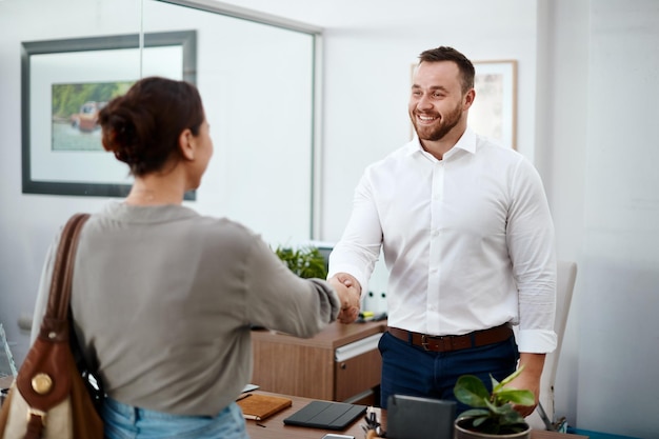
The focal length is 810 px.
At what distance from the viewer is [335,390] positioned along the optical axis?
370cm

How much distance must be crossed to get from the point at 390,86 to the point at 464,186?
6.59 feet

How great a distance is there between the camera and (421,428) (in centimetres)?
160

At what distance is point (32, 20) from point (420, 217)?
1985mm

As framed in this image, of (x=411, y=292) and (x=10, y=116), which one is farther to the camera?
(x=10, y=116)

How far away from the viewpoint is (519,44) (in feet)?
13.5

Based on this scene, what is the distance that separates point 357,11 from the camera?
14.9 ft

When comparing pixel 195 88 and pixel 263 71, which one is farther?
pixel 263 71

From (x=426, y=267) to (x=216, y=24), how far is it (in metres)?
2.12

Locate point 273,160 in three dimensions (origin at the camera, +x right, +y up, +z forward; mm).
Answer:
(-315, 329, 4531)

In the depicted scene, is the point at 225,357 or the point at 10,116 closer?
the point at 225,357

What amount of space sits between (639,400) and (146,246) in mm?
3085

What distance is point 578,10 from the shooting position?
4.03 meters

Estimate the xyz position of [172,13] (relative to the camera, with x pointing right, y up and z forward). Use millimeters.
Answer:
(-736, 965, 3795)

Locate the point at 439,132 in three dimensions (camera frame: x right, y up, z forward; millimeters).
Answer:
(351, 279, 2592)

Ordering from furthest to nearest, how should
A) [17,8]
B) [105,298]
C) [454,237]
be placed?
[17,8] > [454,237] > [105,298]

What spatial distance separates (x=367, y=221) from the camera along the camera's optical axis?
106 inches

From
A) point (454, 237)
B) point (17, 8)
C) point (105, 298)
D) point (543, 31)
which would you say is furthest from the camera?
point (543, 31)

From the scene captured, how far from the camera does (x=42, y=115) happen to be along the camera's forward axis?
3.52 metres

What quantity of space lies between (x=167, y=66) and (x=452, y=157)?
1738 mm

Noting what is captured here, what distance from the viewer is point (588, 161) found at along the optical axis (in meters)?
3.91

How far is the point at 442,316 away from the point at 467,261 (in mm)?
187

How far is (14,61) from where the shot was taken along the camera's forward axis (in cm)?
348
